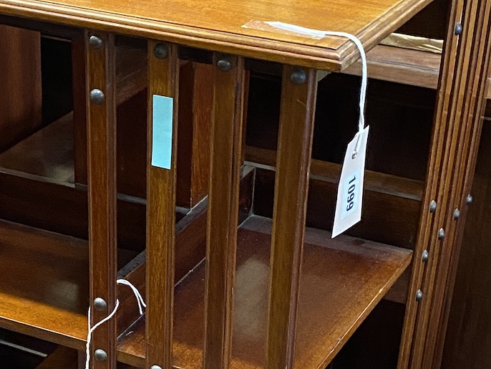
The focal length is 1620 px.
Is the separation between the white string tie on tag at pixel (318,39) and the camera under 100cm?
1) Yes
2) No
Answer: 2
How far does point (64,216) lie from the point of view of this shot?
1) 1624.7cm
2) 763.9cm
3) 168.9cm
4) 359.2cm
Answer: 3
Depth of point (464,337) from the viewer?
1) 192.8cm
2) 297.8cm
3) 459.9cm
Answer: 1
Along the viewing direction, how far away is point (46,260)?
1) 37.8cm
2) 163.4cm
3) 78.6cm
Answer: 2
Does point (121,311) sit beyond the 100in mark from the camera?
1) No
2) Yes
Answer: 1
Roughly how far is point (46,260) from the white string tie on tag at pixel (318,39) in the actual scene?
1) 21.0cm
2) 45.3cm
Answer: 2
